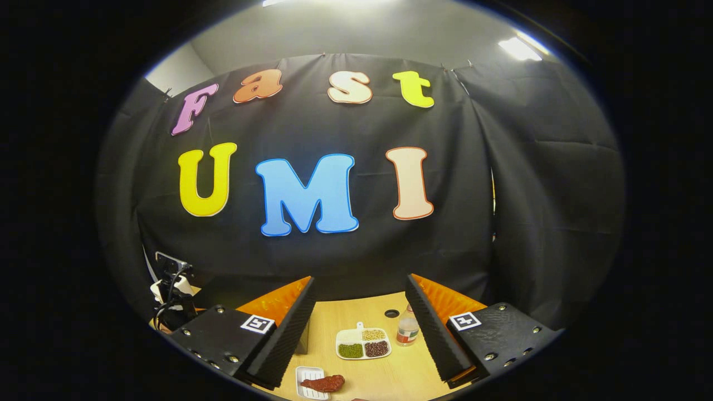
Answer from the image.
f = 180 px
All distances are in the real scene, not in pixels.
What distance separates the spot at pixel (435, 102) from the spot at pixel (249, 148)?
approx. 83.1cm
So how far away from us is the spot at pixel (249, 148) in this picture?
approx. 53.1cm
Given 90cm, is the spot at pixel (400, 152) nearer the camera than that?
yes
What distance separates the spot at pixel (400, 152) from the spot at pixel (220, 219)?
approx. 73.3cm
